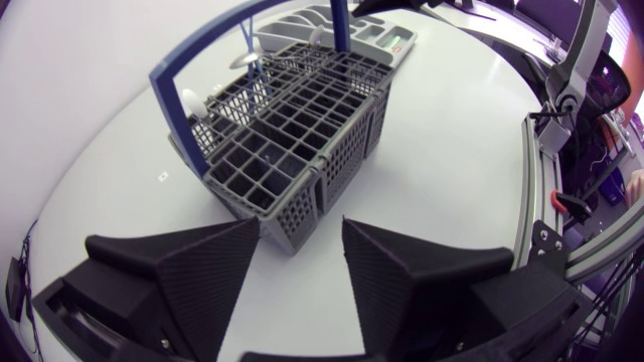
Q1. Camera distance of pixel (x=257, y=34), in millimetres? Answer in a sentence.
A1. From the lens, pixel (x=257, y=34) is about 480 millimetres away.

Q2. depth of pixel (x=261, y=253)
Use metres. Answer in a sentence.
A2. Measured from the camera, pixel (x=261, y=253) is 0.242 metres away.

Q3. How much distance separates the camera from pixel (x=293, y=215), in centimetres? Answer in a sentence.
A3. The depth of pixel (x=293, y=215) is 17.4 centimetres.

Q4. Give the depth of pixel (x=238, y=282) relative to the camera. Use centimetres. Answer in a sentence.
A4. Relative to the camera, pixel (x=238, y=282) sits at a depth of 8.3 centimetres.

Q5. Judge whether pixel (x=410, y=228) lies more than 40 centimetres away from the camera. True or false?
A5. False.

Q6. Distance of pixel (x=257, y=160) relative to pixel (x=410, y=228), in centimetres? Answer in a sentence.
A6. Measured point to point, pixel (x=410, y=228) and pixel (x=257, y=160) are 19.2 centimetres apart.

